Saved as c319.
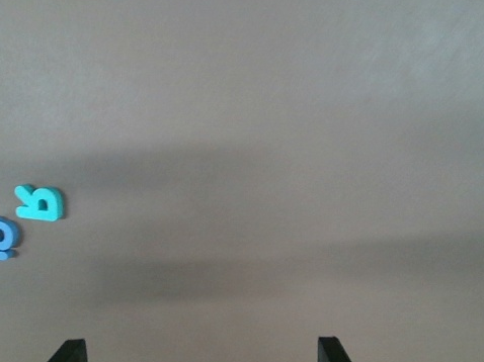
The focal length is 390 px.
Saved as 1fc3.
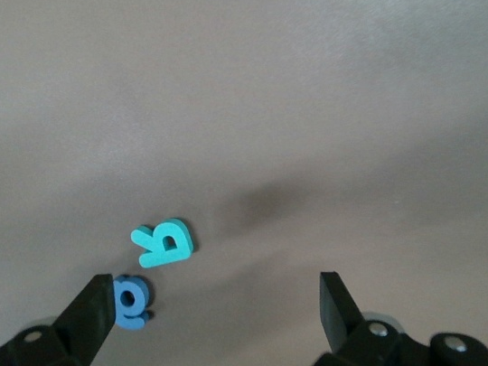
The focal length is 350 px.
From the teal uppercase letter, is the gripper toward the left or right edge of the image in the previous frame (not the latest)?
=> Right.
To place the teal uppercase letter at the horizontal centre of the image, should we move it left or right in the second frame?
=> Right.
